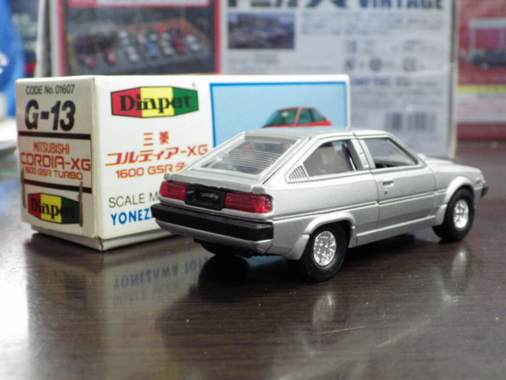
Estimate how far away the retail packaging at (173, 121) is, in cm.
26.4
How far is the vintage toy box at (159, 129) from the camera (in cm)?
26.4
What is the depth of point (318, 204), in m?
0.190
